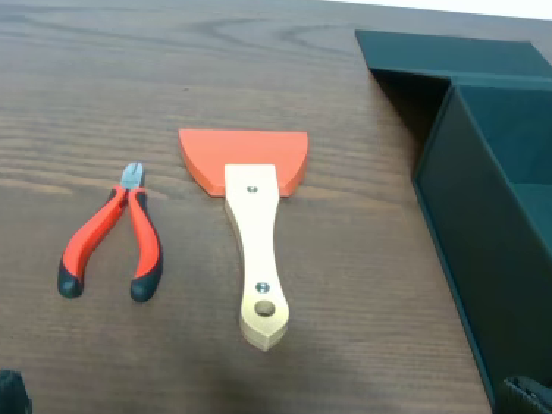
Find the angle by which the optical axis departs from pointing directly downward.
46°

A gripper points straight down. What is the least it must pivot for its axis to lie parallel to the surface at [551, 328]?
1°

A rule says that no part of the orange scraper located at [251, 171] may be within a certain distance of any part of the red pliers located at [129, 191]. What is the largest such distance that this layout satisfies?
3 centimeters

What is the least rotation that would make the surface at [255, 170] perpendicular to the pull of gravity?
7°

